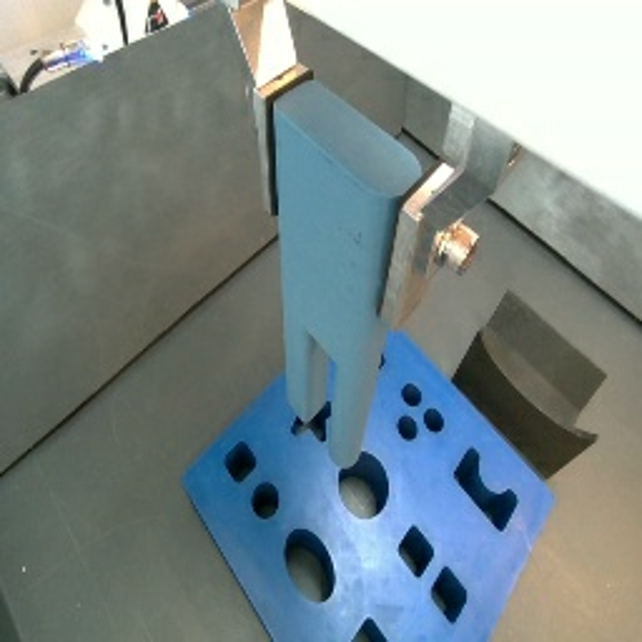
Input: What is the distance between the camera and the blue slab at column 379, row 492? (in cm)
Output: Approx. 35.7 cm
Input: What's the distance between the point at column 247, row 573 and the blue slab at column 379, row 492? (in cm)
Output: Approx. 12.9 cm
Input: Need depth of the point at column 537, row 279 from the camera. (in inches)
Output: Approx. 20.3 in
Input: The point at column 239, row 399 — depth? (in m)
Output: Approx. 0.410 m
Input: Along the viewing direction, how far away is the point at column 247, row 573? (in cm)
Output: Approx. 29.4 cm
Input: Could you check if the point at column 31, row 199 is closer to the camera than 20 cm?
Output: No
